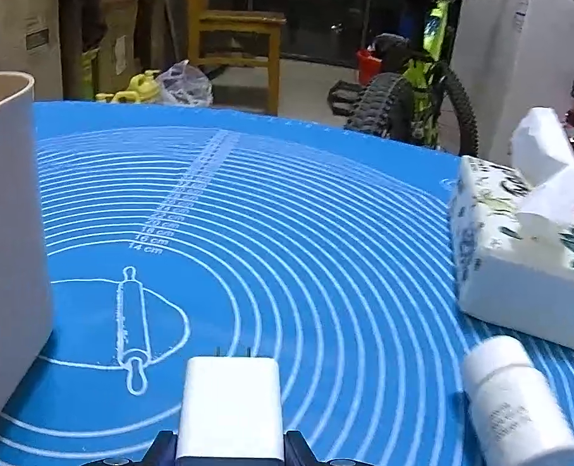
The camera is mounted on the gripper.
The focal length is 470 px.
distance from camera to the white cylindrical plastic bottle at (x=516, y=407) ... 15.6 cm
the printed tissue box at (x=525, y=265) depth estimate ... 22.6 cm
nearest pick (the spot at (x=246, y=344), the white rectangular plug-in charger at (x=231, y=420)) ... the white rectangular plug-in charger at (x=231, y=420)
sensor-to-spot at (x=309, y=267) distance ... 27.3 cm
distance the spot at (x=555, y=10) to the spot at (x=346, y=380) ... 131.5 cm
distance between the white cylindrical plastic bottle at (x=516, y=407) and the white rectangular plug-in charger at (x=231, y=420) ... 10.9 cm
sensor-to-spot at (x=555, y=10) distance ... 104.3 cm
